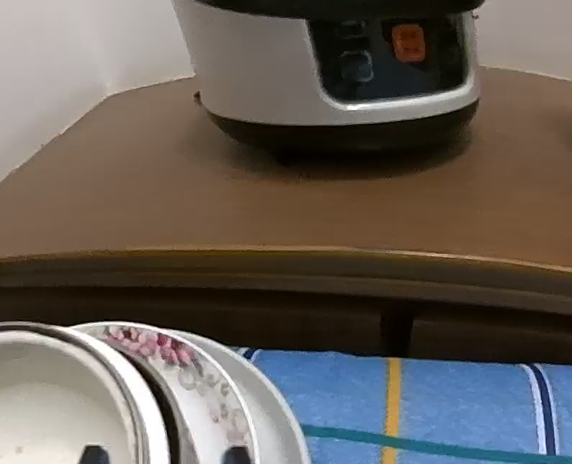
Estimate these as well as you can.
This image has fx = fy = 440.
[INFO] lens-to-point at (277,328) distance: 9.9 in
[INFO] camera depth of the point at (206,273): 9.4 in
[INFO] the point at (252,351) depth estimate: 9.2 in
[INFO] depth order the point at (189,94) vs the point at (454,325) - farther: The point at (189,94)
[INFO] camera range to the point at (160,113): 17.9 in
